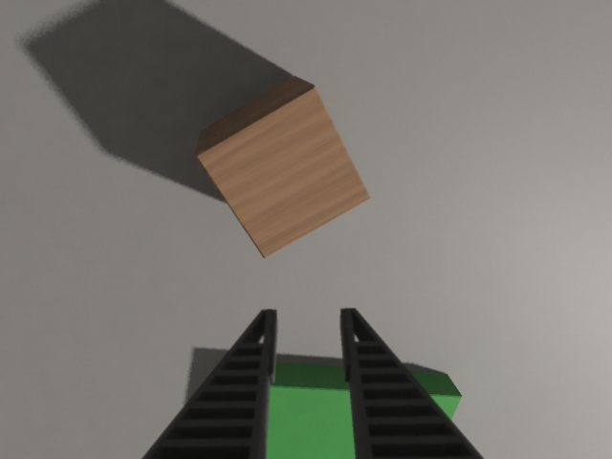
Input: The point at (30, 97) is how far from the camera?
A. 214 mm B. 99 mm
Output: A. 214 mm
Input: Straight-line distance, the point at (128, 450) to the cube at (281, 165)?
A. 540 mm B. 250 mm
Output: B. 250 mm
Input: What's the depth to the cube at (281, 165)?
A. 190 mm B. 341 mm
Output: A. 190 mm
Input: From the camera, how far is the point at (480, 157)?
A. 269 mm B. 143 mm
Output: A. 269 mm
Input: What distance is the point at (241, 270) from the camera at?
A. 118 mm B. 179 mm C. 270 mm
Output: C. 270 mm
